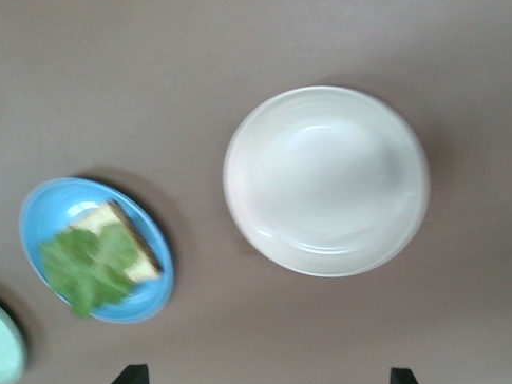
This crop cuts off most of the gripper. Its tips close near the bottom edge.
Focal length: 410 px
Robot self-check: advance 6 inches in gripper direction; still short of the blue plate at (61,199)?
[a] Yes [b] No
a
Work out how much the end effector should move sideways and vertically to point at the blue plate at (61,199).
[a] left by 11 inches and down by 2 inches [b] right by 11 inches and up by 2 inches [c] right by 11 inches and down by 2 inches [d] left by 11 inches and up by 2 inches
d
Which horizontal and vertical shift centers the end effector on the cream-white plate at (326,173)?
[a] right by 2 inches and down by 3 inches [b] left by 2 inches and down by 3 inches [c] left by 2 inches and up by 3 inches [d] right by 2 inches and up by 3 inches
d
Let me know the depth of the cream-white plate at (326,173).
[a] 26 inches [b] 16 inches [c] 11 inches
b
